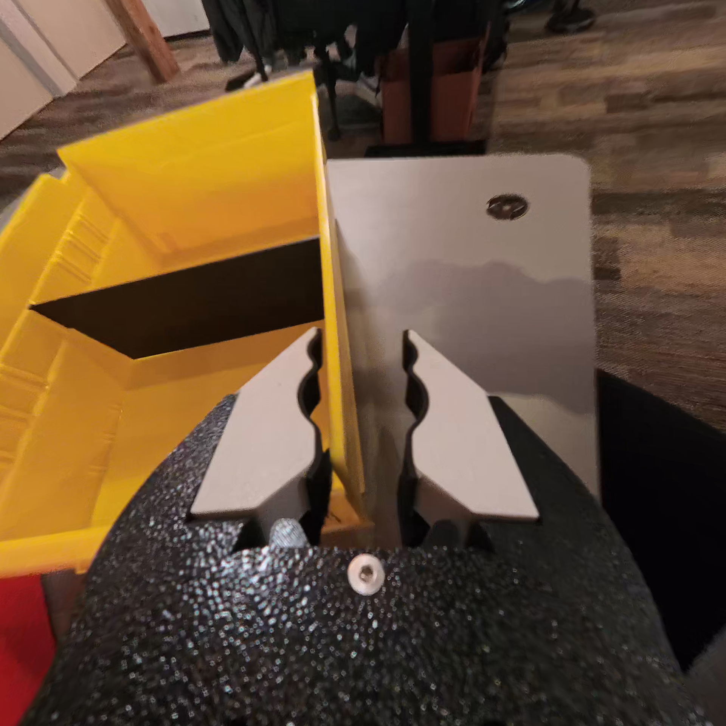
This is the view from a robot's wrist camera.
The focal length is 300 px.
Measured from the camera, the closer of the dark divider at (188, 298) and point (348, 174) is the dark divider at (188, 298).
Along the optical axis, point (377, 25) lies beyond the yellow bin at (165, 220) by 0.976 m.
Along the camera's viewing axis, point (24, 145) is 2.500 m out.
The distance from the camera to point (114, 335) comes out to 0.227 m.
